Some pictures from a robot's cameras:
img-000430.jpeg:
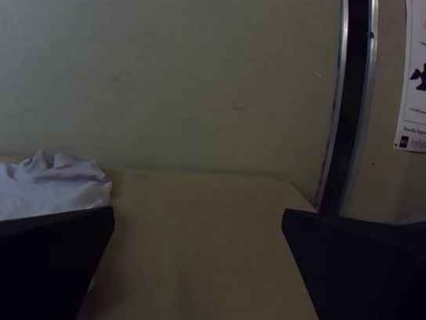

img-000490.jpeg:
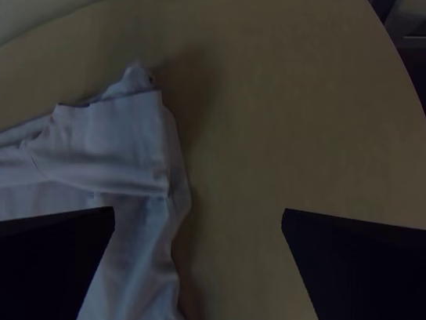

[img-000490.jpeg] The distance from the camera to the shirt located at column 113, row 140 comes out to 27 centimetres.
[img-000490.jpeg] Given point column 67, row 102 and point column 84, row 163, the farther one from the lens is point column 67, row 102.
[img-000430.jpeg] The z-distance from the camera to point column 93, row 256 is 8 centimetres.
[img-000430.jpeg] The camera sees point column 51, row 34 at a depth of 46 centimetres.
